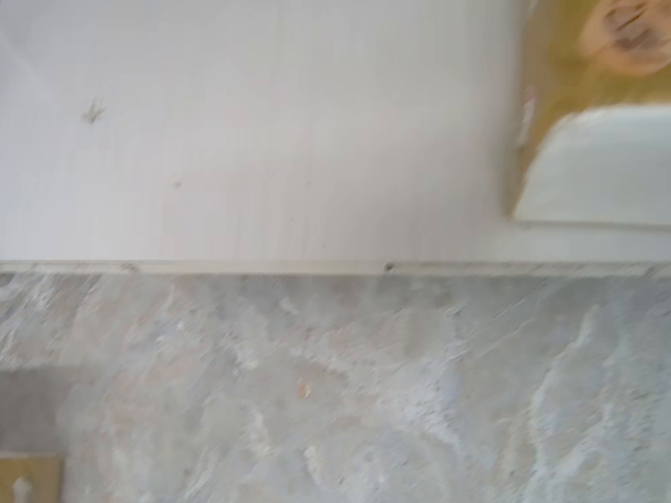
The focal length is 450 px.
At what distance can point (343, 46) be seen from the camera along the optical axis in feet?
0.893

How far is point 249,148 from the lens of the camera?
25.8 centimetres

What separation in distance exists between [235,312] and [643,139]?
0.225m

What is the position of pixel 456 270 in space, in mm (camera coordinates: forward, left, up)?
(229, -58, -10)

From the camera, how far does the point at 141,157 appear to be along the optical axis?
0.870 ft

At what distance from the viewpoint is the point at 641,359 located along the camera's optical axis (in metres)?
0.258

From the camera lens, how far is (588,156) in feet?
0.564

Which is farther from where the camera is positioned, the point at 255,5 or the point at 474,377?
the point at 255,5

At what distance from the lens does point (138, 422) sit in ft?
0.912

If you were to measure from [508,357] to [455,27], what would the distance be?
17.2cm

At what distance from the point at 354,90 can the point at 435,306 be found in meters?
0.126

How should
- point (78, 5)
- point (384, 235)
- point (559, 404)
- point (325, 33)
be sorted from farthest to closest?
point (78, 5)
point (325, 33)
point (559, 404)
point (384, 235)

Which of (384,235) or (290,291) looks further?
(290,291)

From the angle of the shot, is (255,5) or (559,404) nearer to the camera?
(559,404)

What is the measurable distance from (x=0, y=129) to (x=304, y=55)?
0.667ft

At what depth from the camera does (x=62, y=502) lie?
265 millimetres

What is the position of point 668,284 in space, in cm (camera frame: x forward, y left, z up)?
(27.1, -18.4, -1.9)

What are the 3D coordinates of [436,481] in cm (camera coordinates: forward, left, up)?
(24.6, -5.6, -12.1)

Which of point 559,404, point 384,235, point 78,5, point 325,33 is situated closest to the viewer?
point 384,235

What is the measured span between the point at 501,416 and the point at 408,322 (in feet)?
0.234

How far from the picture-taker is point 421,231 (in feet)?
0.750

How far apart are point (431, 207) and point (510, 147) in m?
0.047

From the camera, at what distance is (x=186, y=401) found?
0.279 metres
